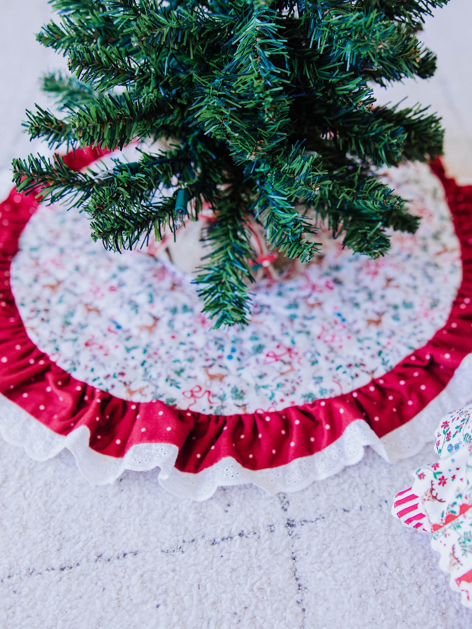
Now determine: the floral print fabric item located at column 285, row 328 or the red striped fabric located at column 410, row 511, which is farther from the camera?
the floral print fabric item
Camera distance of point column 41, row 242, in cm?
73.3 centimeters
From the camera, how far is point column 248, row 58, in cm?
48.3 centimeters
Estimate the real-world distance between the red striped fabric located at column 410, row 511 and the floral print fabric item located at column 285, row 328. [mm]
217 millimeters
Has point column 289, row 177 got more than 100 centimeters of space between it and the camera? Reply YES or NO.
NO
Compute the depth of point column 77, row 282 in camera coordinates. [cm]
71.1 centimeters
